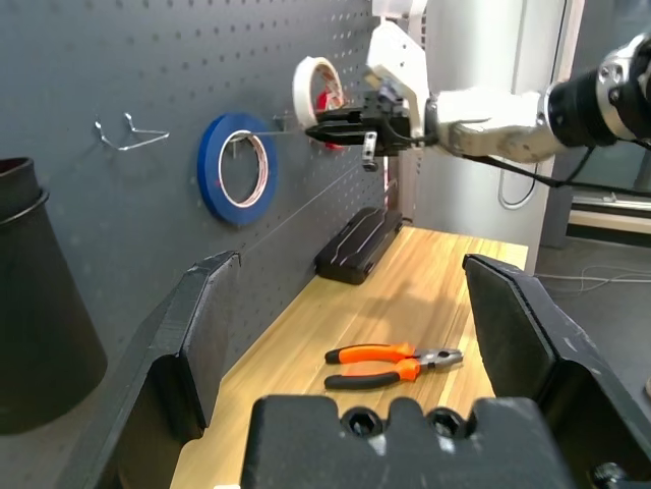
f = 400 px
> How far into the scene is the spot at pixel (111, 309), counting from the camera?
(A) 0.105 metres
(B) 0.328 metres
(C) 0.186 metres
(B) 0.328 metres
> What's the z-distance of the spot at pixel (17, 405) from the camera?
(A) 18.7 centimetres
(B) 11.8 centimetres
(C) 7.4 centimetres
(A) 18.7 centimetres
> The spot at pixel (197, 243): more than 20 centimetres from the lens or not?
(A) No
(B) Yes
(B) Yes
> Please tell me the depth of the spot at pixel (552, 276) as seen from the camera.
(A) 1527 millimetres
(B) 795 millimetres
(A) 1527 millimetres
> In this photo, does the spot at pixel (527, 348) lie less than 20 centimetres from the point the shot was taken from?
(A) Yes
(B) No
(A) Yes
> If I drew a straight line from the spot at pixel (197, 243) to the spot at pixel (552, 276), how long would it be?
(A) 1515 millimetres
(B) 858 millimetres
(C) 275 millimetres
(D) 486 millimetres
(A) 1515 millimetres
